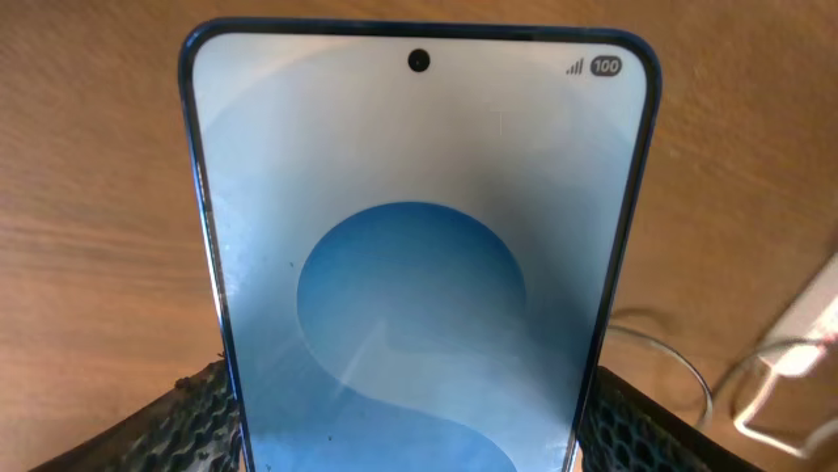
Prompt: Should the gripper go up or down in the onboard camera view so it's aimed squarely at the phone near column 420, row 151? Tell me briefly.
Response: Up from the camera's view.

